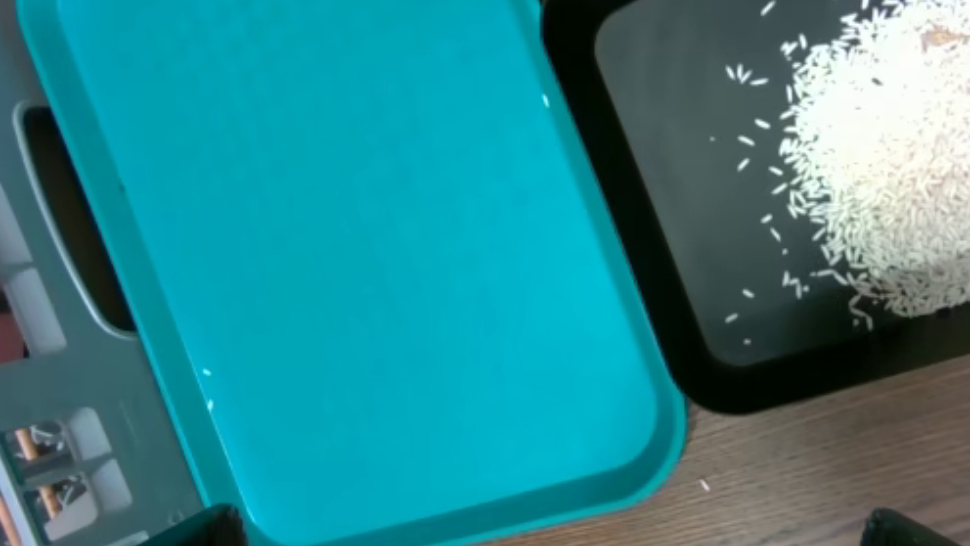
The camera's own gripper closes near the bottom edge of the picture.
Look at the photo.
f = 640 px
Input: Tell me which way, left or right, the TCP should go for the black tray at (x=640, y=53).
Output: right
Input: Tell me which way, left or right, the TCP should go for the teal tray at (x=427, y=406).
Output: left
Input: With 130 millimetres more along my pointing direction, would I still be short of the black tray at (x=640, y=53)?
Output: Yes
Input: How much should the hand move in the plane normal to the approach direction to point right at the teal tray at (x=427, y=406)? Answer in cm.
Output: 6.7 left and 11.7 down
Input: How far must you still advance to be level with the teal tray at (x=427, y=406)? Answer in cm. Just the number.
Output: 21.4
